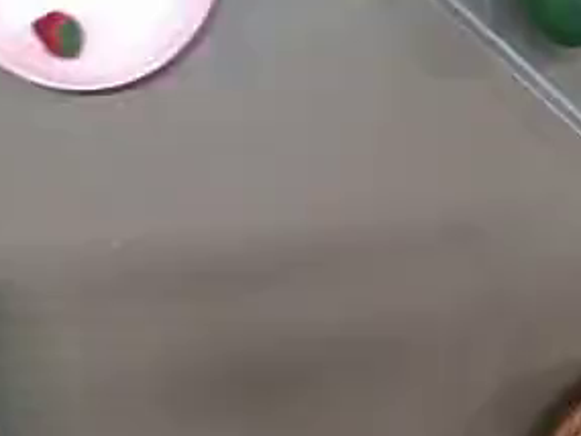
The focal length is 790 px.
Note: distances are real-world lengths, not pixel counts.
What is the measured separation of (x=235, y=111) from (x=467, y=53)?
0.18 metres

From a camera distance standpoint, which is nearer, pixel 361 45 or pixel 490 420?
pixel 361 45

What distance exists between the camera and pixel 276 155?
60.7 cm

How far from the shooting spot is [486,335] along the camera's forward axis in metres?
0.65

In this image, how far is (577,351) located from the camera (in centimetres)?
65.5

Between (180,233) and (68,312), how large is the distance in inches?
4.29

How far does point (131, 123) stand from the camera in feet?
1.95

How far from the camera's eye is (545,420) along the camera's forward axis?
26.06 inches

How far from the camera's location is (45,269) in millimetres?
601

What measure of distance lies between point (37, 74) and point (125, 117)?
6.9 cm

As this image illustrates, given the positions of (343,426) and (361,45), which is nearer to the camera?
(361,45)

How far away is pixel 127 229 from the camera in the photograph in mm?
604

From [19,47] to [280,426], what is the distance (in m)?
0.35

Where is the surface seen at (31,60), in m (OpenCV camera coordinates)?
(-0.185, -0.112, 0.567)

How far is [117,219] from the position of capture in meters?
0.60

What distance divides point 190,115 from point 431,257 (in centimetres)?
21.8

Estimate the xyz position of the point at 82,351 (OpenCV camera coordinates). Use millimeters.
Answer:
(-166, 106, 613)

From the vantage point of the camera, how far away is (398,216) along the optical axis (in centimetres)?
62.4

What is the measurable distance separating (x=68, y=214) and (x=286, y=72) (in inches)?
7.74

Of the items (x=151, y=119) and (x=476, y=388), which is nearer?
(x=151, y=119)

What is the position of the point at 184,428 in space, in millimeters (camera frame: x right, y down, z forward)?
(-87, 173, 631)
